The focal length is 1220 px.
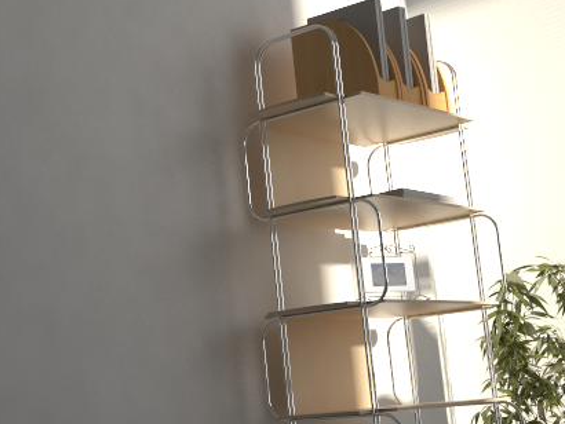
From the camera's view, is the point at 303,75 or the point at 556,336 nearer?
the point at 303,75

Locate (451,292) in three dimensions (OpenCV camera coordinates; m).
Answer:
(0.62, 0.30, 4.68)

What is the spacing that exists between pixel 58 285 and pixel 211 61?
85 cm

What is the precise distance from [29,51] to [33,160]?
25 centimetres

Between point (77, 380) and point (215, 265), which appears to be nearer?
point (77, 380)

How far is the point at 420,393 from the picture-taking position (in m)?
3.73

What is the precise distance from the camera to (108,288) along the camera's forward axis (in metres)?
2.73

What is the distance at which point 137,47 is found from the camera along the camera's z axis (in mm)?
2958

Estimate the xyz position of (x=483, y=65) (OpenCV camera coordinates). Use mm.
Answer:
(755, -559, 4767)

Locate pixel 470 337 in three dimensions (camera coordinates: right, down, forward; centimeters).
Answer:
(69, 47, 464)

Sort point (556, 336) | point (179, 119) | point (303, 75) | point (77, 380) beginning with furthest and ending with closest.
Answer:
point (556, 336) > point (303, 75) > point (179, 119) > point (77, 380)

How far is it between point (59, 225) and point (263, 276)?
2.38 ft

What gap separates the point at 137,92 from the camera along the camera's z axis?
2.93m

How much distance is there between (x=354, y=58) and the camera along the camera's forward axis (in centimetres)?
315

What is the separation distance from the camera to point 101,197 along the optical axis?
2.77 meters

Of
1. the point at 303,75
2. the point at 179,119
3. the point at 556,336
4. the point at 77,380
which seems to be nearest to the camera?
the point at 77,380

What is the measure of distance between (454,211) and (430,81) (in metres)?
0.36

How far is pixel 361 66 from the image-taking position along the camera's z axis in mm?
3134

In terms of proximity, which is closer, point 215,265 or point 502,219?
point 215,265

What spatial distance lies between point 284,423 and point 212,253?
0.49 m

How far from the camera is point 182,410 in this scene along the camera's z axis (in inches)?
113

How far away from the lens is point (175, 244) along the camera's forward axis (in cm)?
295

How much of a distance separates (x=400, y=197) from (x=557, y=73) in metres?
1.93
